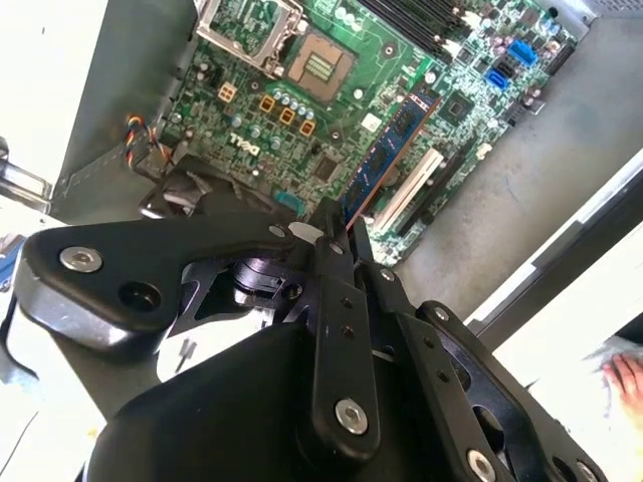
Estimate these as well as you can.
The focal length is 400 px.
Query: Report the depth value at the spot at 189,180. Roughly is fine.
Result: Its depth is about 26 centimetres.
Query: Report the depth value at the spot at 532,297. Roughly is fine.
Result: Its depth is about 22 centimetres.
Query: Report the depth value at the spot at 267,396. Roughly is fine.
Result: Its depth is about 7 centimetres.
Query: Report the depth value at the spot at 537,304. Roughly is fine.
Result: Its depth is about 22 centimetres.
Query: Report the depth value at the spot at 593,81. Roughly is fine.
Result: Its depth is about 27 centimetres.
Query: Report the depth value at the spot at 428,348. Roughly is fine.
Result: Its depth is about 9 centimetres.
